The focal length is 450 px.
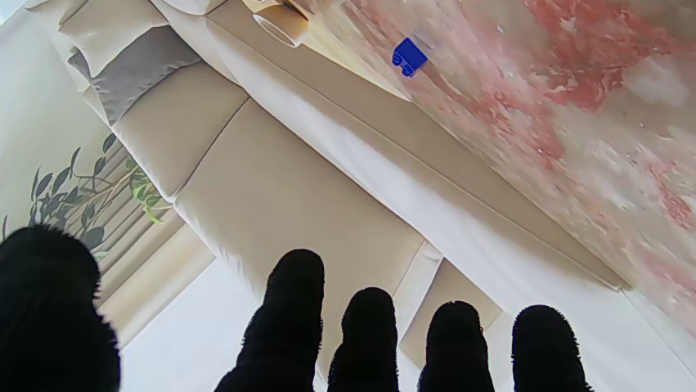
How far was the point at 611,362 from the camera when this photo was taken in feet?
1.593

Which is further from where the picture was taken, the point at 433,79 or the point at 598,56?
the point at 433,79

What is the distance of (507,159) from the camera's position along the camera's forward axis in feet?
1.618

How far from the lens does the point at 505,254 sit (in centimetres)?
54.0

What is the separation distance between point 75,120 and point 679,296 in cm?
91.8

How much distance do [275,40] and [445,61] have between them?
41.6 cm

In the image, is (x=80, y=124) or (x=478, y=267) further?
(x=80, y=124)

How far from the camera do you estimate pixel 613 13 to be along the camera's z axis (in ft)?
0.705

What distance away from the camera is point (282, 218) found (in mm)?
627

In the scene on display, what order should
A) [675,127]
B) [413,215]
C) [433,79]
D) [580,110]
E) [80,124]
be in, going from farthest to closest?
[80,124] → [413,215] → [433,79] → [580,110] → [675,127]

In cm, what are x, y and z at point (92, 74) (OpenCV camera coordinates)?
(-47.2, -22.4, 80.9)

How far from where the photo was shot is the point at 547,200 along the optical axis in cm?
49.4

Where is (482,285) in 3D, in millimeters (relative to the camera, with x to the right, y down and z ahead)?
(159, 106, 534)

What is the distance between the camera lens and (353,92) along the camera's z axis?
0.663m

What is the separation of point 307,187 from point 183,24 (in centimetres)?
40.4

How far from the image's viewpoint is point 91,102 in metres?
0.785

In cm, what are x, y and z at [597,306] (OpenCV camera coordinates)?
(27.7, 12.3, 50.5)

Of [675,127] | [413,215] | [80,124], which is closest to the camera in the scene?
[675,127]

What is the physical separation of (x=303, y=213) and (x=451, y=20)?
348 mm

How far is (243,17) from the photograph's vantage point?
31.12 inches

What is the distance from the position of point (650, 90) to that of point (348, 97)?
18.25 inches

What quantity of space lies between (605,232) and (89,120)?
2.674 ft

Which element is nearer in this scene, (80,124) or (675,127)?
(675,127)
